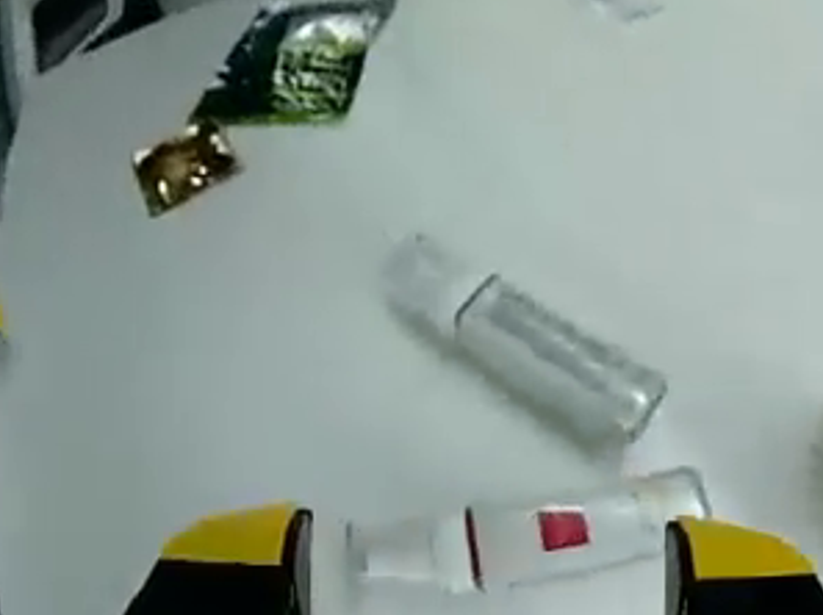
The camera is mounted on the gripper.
please estimate depth for the red label at pixel (561, 524)
Give it in cm. Digits only.
17
How much is the width of the small bottle at pixel (577, 380)? Give it in cm. Digits only.
3
